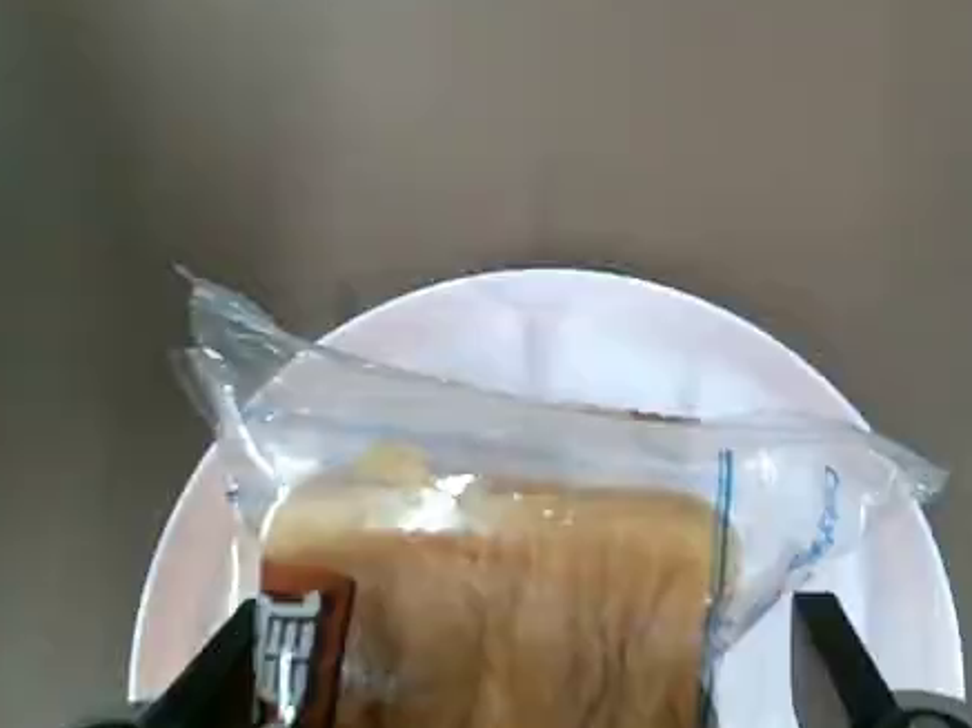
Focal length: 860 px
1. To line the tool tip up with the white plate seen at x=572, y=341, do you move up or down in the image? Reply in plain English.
Per the wrist feed, pointing the jaws at the white plate seen at x=572, y=341 needs a move up.
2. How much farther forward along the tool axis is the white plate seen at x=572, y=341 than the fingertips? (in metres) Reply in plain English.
The gripper's remaining advance to be level with the white plate seen at x=572, y=341 is 0.06 metres.
